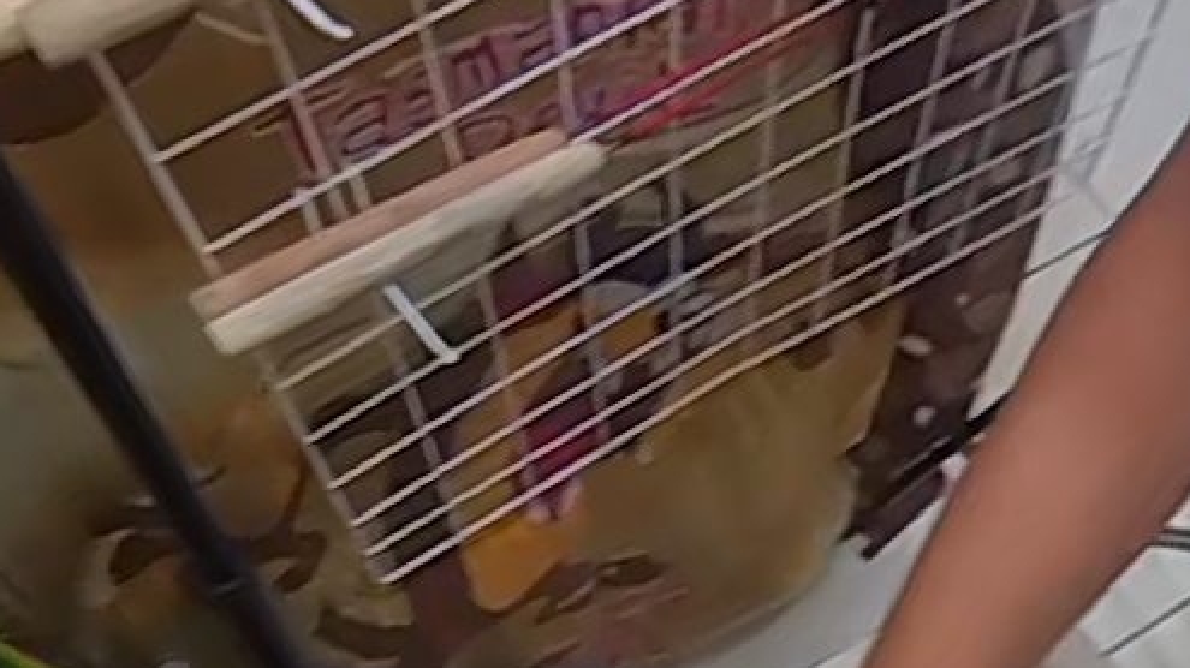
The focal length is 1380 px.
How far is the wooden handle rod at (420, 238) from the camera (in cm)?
59.5
